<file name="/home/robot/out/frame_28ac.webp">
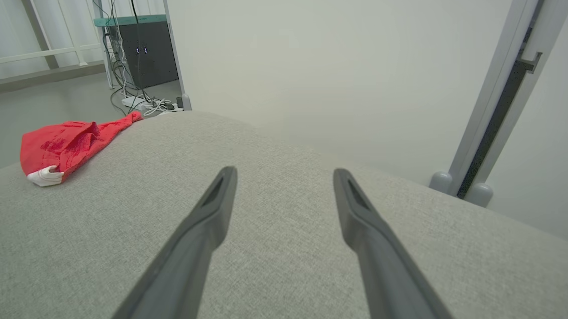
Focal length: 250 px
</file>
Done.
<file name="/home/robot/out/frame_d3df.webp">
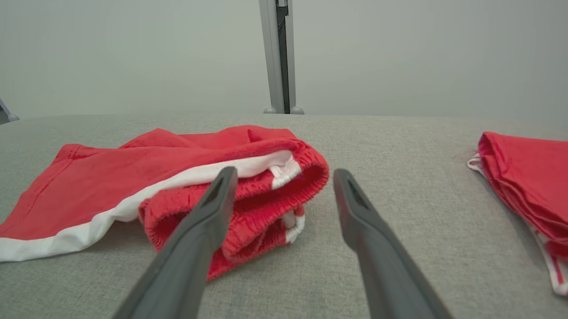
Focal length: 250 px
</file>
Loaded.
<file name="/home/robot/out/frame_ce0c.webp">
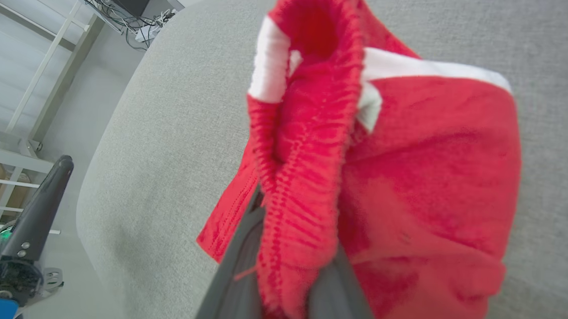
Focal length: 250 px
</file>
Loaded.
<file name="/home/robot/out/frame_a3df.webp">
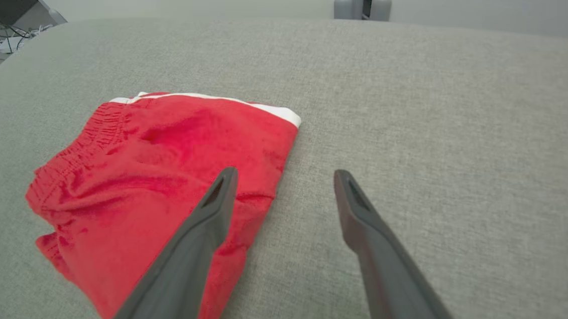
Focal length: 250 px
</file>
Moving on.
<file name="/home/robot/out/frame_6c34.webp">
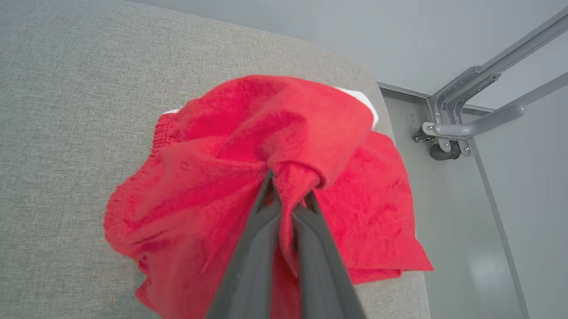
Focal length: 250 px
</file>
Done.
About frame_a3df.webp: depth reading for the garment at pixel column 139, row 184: 14.6 centimeters
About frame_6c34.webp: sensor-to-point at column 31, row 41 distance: 20.9 centimeters
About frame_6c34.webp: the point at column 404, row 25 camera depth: 60.3 centimeters
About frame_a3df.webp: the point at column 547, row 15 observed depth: 40.7 centimeters
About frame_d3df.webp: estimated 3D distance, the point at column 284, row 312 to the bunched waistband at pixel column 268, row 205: 6.5 centimeters
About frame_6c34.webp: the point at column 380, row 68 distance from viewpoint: 73.2 centimeters
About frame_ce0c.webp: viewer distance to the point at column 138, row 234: 28.7 centimeters
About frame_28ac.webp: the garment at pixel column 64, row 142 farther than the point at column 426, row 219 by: 8.9 centimeters
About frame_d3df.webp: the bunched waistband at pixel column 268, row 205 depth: 14.6 centimeters
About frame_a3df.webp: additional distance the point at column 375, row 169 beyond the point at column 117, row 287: 4.4 centimeters
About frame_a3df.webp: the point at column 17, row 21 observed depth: 132.5 centimeters
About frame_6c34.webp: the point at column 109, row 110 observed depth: 20.3 centimeters
